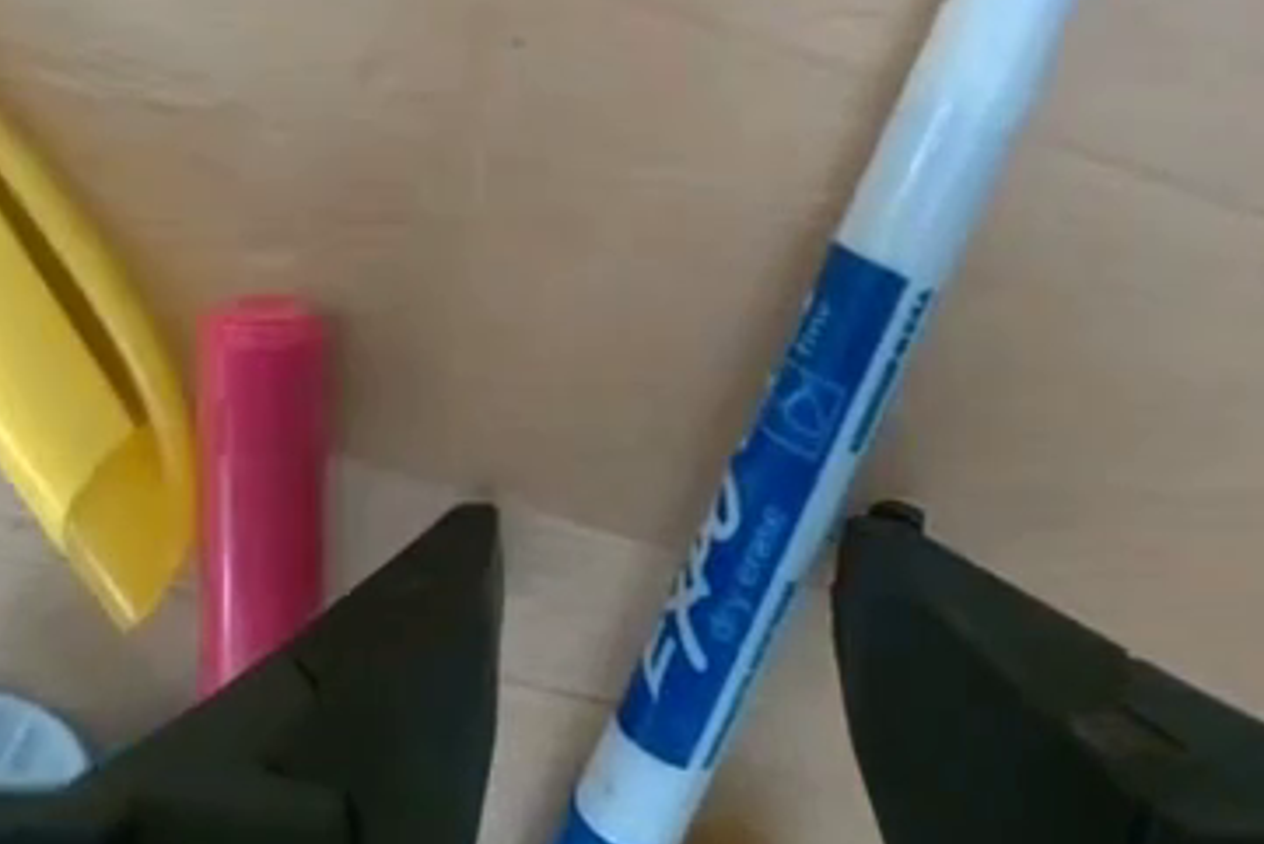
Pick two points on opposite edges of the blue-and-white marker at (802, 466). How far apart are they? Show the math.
Actual size ≈ 1.0 cm
Edge pixels: (744, 439), (849, 488)
Apparent size = √((849 - 744)² + (488 - 439)²) = 116 px
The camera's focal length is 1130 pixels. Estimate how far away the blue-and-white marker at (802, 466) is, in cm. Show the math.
Depth = focal length · actual size / apparent size = 1130 · 1.0 / 116 = 9.7 cm
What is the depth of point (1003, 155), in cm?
9.8
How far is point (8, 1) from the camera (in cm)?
9.6
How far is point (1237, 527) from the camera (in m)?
0.115
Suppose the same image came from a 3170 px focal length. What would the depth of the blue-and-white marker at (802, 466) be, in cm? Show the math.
Depth = focal length · actual size / apparent size = 3170 · 1.0 / 116 = 27.3 cm
